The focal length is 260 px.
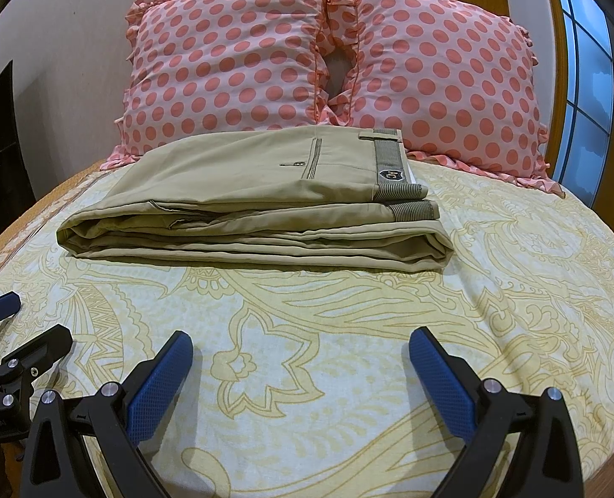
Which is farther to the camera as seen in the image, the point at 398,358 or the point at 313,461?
the point at 398,358

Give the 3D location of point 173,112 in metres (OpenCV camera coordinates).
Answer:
(-0.237, -0.249, 0.376)

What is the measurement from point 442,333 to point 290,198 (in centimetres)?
12.2

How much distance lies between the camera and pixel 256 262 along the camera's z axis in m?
0.158

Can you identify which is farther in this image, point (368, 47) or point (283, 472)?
point (368, 47)

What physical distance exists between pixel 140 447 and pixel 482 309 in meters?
0.184

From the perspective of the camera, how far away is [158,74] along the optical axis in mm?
350

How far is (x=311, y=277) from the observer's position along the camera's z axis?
15.0 cm

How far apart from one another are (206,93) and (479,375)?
49.7cm

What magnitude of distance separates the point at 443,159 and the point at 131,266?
42.6 centimetres

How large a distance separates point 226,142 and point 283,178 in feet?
0.461

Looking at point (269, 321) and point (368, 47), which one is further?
point (368, 47)

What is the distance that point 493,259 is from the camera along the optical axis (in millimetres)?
160

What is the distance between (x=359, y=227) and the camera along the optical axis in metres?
0.162

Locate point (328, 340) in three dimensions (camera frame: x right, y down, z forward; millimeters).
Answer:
(10, 43, 115)

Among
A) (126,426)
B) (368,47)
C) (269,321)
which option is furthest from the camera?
(368,47)

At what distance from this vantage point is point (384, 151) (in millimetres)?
271

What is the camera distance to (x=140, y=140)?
0.405 m

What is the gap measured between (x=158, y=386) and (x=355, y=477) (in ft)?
0.255

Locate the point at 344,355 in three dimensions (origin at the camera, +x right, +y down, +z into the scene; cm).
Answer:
(1.7, 4.8, 10.8)

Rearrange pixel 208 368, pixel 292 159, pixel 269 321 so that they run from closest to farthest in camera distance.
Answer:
pixel 208 368
pixel 269 321
pixel 292 159

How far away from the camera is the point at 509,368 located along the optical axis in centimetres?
9.1

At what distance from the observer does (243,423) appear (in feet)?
0.269
